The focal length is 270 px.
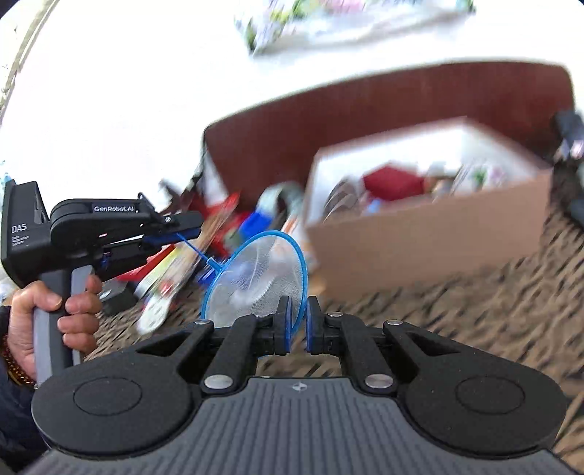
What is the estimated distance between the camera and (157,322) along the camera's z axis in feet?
1.198

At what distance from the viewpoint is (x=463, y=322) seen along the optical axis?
0.762ft

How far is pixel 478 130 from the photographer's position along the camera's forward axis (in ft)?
1.166

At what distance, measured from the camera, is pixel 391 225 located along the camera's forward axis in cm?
25.8

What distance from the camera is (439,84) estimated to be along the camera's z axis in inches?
15.15

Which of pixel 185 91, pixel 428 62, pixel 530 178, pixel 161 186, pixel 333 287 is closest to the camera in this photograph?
pixel 530 178

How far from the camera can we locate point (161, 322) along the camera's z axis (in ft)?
1.193

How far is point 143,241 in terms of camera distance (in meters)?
0.225

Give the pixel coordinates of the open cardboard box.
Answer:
(419, 237)

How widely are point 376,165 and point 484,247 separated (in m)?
0.267

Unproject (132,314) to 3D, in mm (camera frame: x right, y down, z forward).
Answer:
(-322, 146, 439)

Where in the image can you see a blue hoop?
[255,270]

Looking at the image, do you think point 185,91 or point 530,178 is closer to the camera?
point 530,178

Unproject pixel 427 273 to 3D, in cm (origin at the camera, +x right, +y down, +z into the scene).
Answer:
(14.8, 4.0, 28.9)

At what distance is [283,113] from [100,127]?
49.0 centimetres

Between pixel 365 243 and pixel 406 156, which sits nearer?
pixel 365 243

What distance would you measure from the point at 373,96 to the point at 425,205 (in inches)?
11.25

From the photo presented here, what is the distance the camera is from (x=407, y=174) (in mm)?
380

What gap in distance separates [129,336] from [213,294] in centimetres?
34.5
